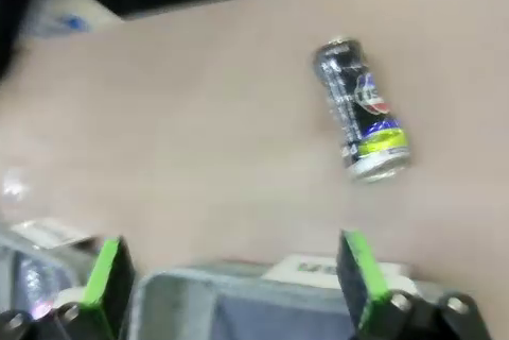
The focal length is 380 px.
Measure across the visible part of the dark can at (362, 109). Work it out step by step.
Real span ≈ 13.8 cm
Edges: (340, 38), (384, 177)
Apparent span = √((384 − 340)² + (177 − 38)²) = 146 px
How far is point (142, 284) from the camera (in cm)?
33.4
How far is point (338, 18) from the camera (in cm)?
41.2
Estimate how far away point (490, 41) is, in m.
0.32
